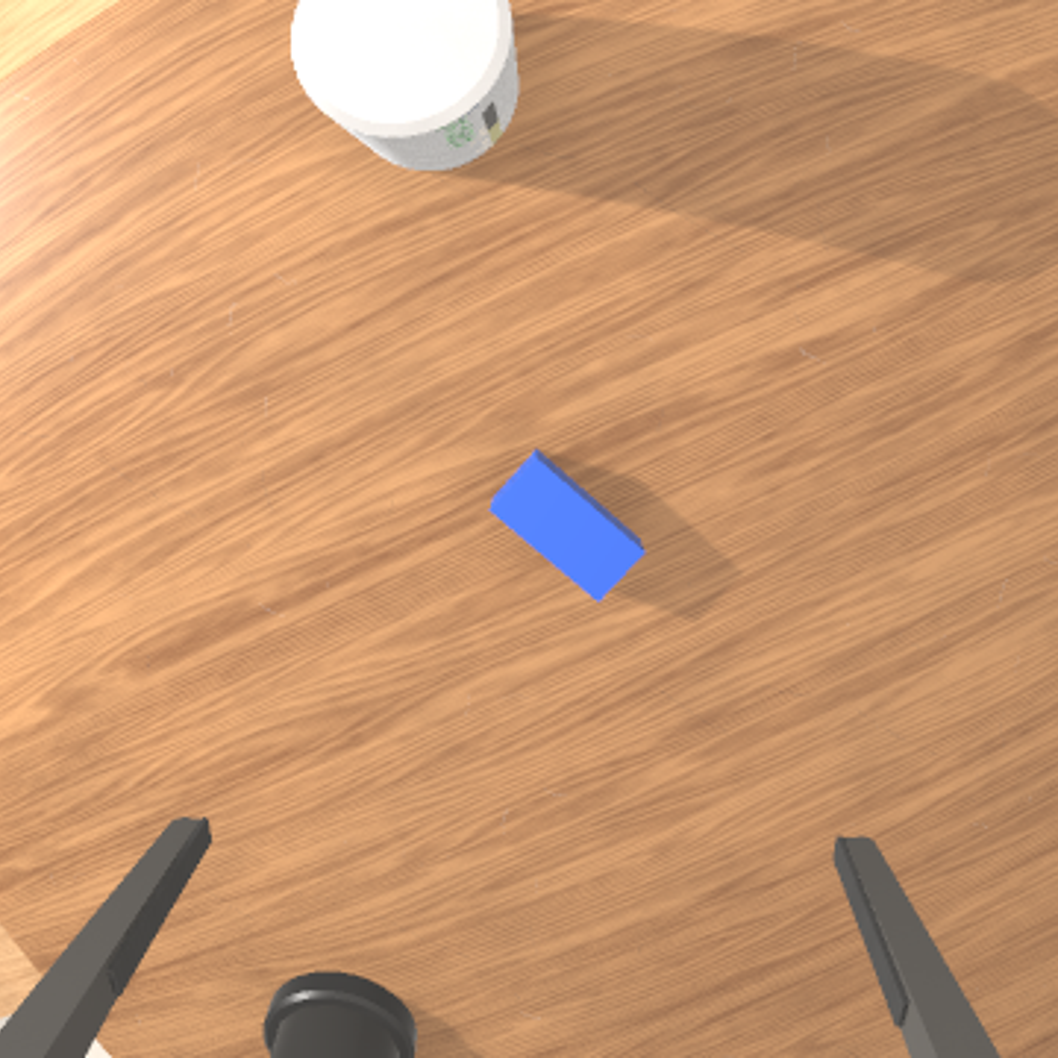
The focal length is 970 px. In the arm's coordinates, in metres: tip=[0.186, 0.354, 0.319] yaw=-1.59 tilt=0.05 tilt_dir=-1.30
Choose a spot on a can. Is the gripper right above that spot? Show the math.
Can: at (409, 74)
Where the gripper would land: (530, 475)
Gap right in the picture ~ -0.040 m
Gap up in the picture ~ 0.150 m
Picture right, in the arm's axes = (cos(yaw), sin(yaw)) = (cos(-1.59), sin(-1.59)) = (-0.019, -1.000)
Picture up, in the arm's axes = (-sin(yaw), cos(yaw)) = (1.000, -0.019)
Move = gap right * picture right + gap up * picture up = -0.040 * (-0.019, -1.000) + 0.150 * (1.000, -0.019) = (0.151, 0.037) m
Target = tip + move = (0.186, 0.354) + (0.151, 0.037) = (0.337, 0.391) m
Distance to move = sqrt(0.151**2 + 0.037**2) = 0.155 m
Lined up (within 0.02 m)? 0.155 >= 0.02, so no
